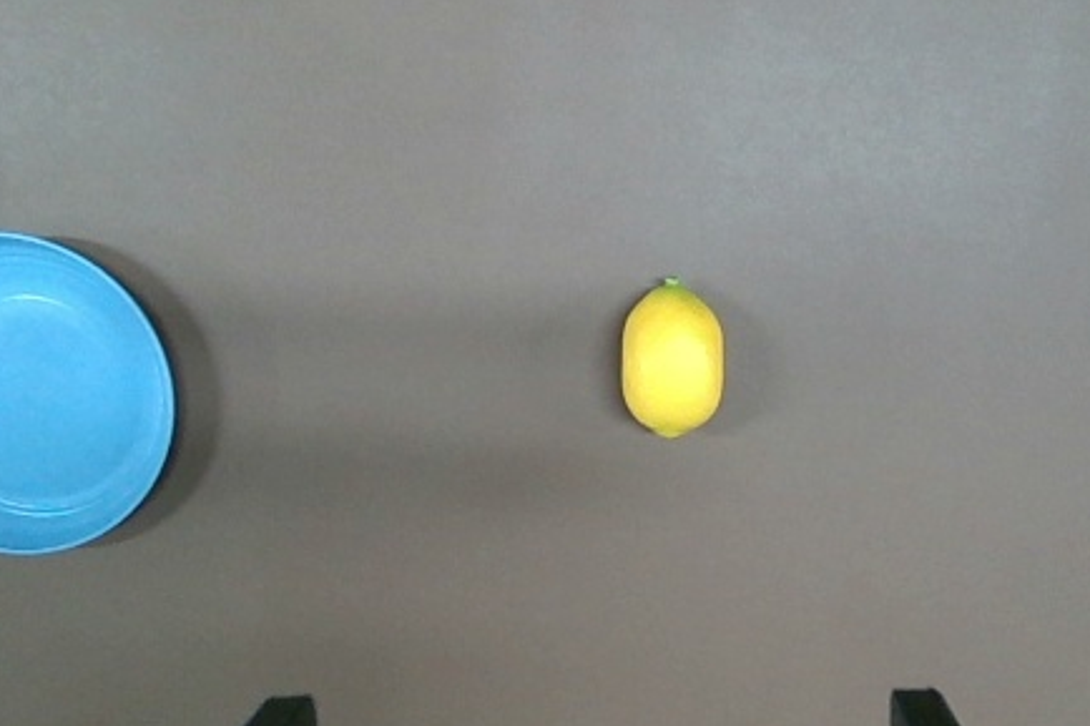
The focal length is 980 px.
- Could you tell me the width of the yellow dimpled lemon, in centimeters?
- 5.7 cm.
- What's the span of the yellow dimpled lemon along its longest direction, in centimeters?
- 9.1 cm.
